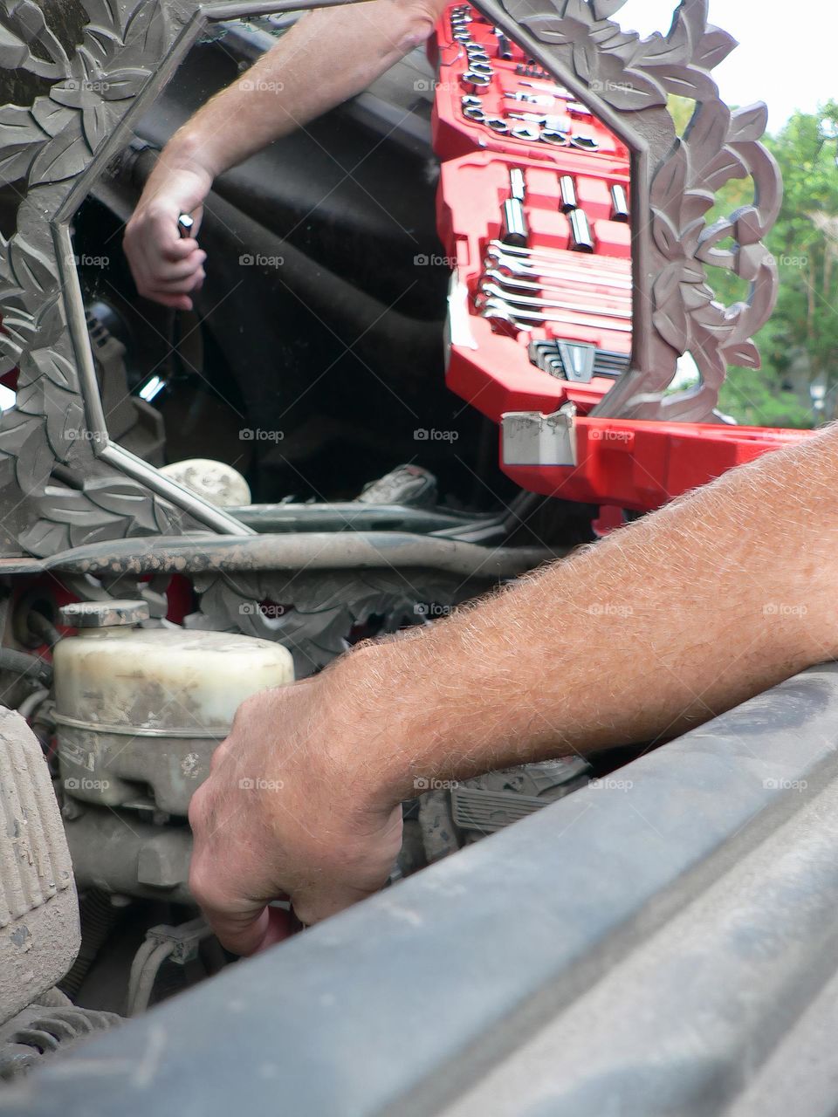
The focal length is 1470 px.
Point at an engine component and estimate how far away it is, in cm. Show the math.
Location: (148, 704)
Edges: (59, 753), (270, 641)
Apparent span = √((270 − 59)² + (753 − 641)²) = 239 px
Actual span ≈ 13.0 cm
Distance = focal length × actual span ÷ apparent span = 1470 × 13.0 ÷ 239 = 80.0 cm
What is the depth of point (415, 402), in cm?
119.1
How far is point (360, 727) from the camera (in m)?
0.611
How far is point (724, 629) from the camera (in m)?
0.590
